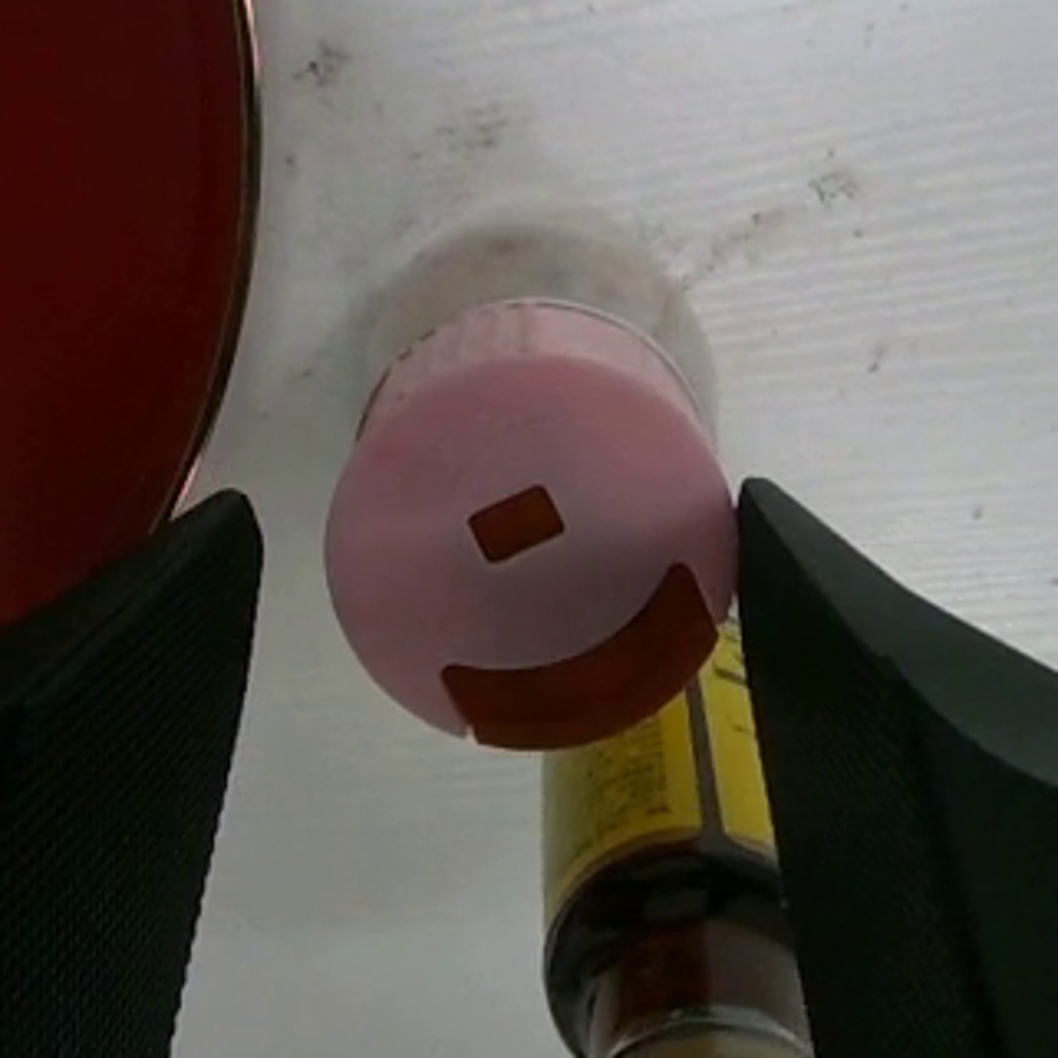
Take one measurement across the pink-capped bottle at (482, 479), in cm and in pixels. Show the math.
Physical span ≈ 4.2 cm
Edges: (341, 479), (726, 479)
Span in pixels = 726 - 341 = 385 px
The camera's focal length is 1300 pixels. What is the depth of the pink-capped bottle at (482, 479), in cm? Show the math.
Distance from the camera = focal length * physical span / span in pixels = 1300 * 4.2 / 385 = 14.2 cm
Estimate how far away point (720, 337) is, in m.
0.249
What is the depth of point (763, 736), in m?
0.128
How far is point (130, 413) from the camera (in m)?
0.247
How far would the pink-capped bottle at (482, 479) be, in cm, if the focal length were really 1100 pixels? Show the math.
Distance from the camera = focal length * physical span / span in pixels = 1100 * 4.2 / 385 = 12.0 cm
